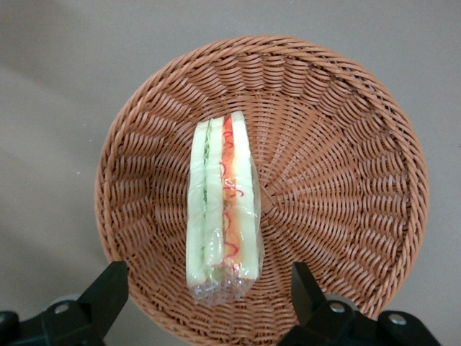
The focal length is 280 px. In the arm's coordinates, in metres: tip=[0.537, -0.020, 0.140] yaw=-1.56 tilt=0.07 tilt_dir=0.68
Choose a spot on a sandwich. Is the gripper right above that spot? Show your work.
Sandwich: pixel (222, 209)
Going straight down, the gripper lands at: (213, 258)
Gap right in the picture ≈ 0.005 m
Gap up in the picture ≈ 0.028 m
Picture right, in the arm's axes = (cos(yaw), sin(yaw)) = (cos(-1.56), sin(-1.56)) = (0.011, -1.000)
Picture up, in the arm's axes = (-sin(yaw), cos(yaw)) = (1.000, 0.011)
Move = gap right × picture right + gap up × picture up = 0.005 × (0.011, -1.000) + 0.028 × (1.000, 0.011) = (0.028, -0.005) m
New position = tip + move = (0.537, -0.020) + (0.028, -0.005) = (0.565, -0.025) m
Distance to move = √(0.028² + (-0.005)²) = 0.028 m
Lined up (within 0.02 m)? 0.028 ≥ 0.02, so no
